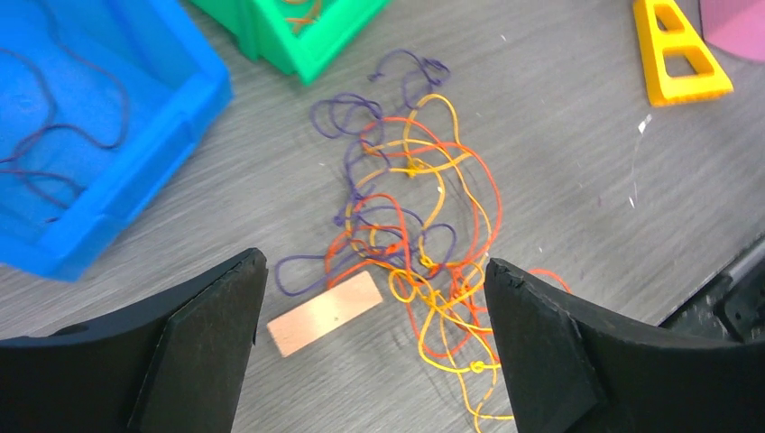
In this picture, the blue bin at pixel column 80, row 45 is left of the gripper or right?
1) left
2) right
1)
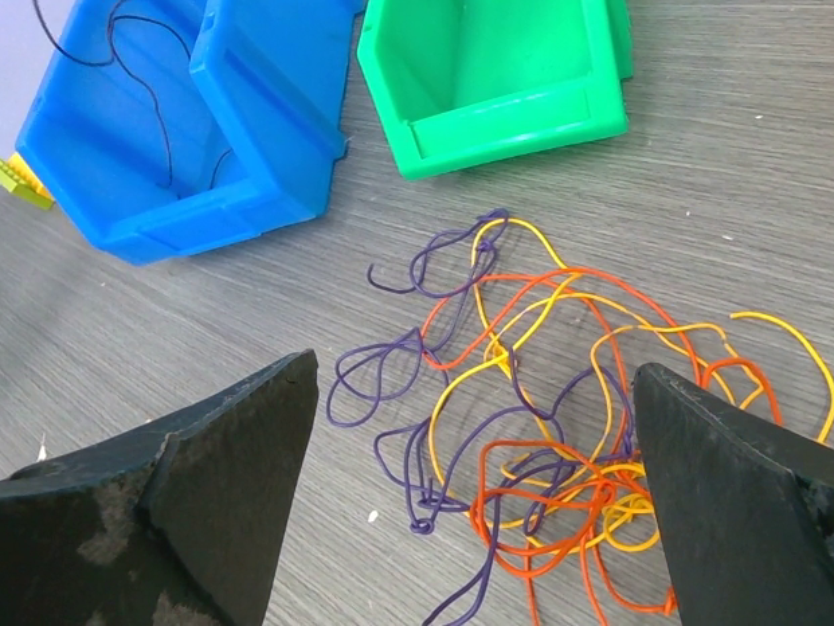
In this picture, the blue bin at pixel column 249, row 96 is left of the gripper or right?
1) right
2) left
2)
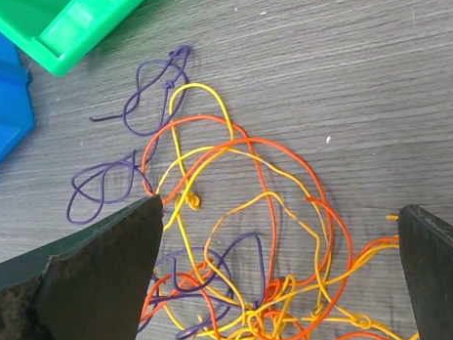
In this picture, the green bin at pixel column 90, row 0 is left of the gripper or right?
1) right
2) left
2)
